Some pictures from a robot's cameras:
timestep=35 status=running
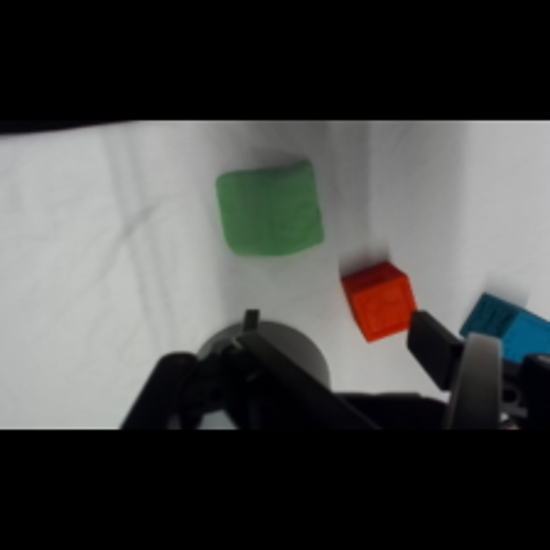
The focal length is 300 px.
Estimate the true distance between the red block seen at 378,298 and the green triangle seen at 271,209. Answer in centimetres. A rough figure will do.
That's roughly 13 cm.
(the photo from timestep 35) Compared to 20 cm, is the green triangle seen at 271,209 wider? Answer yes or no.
No
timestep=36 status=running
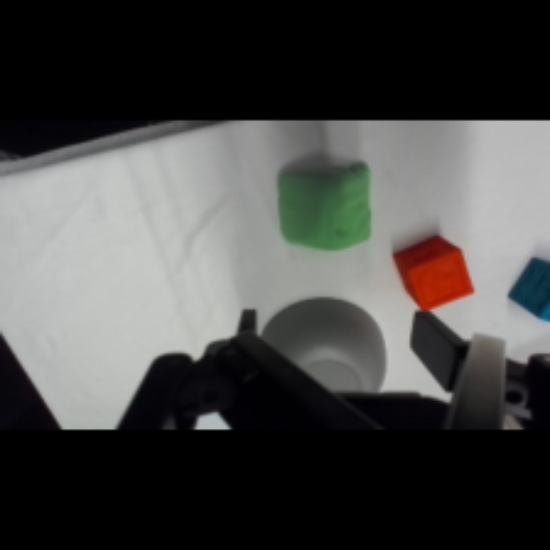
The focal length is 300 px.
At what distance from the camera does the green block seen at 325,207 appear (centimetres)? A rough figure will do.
Roughly 31 cm.
